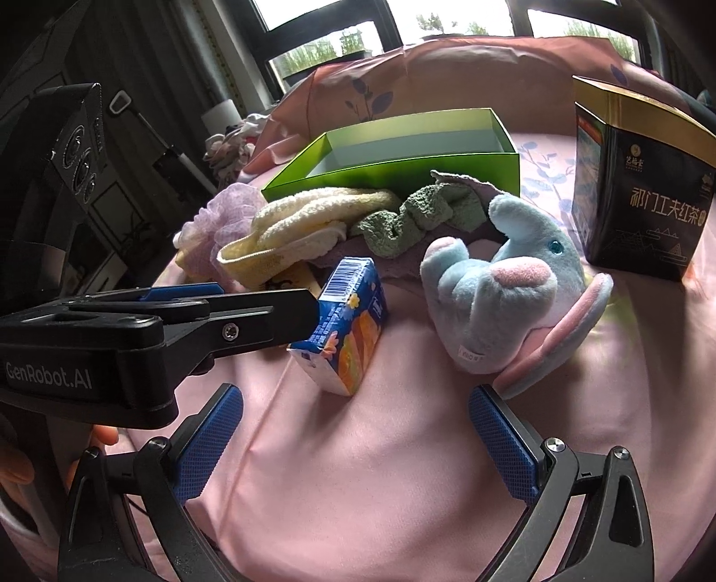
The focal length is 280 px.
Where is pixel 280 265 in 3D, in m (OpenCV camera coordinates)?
(-0.058, -0.032, 0.206)

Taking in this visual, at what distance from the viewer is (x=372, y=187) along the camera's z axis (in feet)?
0.807

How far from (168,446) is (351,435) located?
0.107m

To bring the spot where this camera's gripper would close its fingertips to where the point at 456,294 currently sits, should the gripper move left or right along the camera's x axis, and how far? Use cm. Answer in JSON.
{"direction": "right", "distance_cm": 4.6}

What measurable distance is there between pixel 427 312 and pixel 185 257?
0.289 metres

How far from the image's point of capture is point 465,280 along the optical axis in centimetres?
12.1

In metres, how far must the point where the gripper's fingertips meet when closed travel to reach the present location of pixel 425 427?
0.049

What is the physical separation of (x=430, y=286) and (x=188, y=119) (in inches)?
66.12

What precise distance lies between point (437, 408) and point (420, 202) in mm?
138

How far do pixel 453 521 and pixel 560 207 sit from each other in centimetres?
29.7

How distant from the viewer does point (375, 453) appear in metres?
0.136

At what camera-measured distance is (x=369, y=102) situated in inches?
19.65

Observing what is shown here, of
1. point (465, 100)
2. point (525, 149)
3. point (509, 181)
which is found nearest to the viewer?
point (509, 181)

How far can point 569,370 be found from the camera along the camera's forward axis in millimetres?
125

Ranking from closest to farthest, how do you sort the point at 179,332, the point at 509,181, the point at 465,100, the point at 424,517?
the point at 179,332, the point at 424,517, the point at 509,181, the point at 465,100

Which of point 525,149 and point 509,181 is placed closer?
point 509,181

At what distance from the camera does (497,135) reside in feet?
0.877

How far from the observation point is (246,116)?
43.96 inches

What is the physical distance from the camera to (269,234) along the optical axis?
0.205 m

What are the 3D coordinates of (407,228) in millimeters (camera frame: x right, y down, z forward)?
(37, -56, 188)

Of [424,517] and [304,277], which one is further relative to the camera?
[304,277]

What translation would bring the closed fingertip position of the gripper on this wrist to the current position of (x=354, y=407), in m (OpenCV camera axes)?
(-0.002, 0.025, 0.031)

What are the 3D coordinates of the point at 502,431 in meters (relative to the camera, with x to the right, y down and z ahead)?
(0.051, 0.043, 0.079)

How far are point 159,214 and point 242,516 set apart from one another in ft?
8.288

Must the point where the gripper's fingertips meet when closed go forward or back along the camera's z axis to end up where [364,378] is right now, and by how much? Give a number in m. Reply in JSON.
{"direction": "forward", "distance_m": 0.043}

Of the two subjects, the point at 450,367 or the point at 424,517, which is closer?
the point at 424,517

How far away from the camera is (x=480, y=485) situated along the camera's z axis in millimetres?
106
